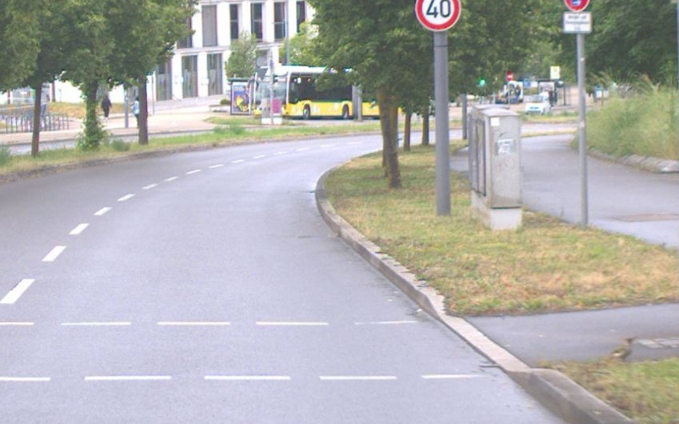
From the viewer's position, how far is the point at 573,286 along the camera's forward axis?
2150cm

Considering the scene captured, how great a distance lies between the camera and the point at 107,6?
69.8 metres

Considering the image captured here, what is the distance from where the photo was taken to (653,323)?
19222 mm

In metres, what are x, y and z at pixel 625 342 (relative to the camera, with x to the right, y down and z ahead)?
(1.84, 0.83, 17.81)

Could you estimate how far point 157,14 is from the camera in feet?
236

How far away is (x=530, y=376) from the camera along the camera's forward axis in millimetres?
16109

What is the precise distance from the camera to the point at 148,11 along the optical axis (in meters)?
71.9

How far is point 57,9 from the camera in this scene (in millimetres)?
59615

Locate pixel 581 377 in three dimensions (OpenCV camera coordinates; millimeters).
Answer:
(1306, 888, 14936)

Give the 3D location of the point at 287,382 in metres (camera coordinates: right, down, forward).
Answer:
(-0.30, 0.98, 15.84)

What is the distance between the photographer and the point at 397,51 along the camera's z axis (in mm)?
44353

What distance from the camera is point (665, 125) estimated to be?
56300 millimetres
